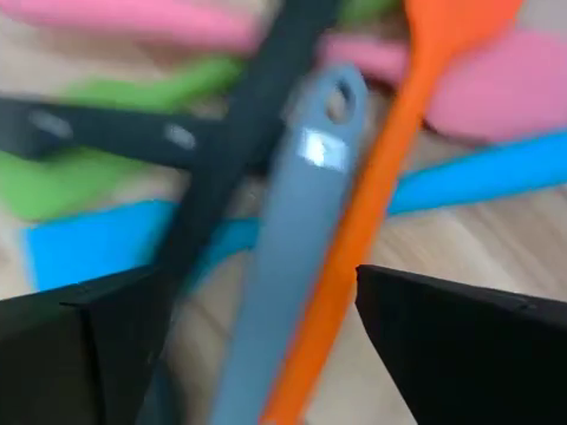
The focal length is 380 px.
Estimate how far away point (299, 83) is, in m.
0.119
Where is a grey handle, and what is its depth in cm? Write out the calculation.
Location: (294, 236)
Opposite edges: (257, 238), (324, 255)
Size in the image = √((324 − 257)² + (255 − 238)²) = 69 px
Real size ≈ 2.2 cm
Distance = focal length × real size / size in the image = 380 × 2.2 / 69 = 12.1 cm
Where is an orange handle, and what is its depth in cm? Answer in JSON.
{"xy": [371, 201], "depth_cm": 12.2}
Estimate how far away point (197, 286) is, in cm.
13.6
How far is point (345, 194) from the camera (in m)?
0.121
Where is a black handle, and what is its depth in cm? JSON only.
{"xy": [229, 154], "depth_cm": 11.9}
